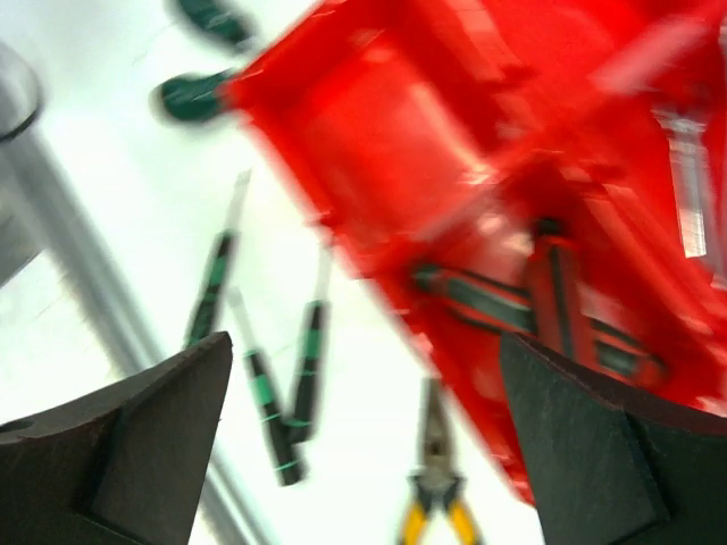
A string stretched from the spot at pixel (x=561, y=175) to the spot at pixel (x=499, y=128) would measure 0.047 m.
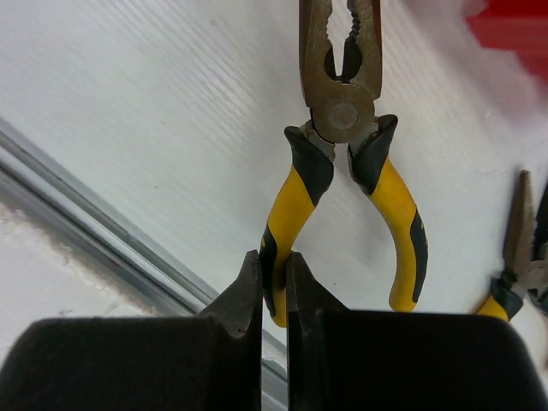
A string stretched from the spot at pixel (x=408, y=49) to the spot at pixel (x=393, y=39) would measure 0.007 m.
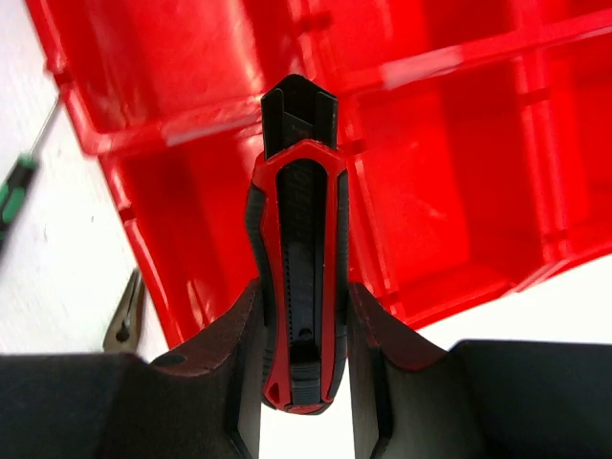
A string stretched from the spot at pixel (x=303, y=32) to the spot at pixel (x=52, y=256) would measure 0.209 m.
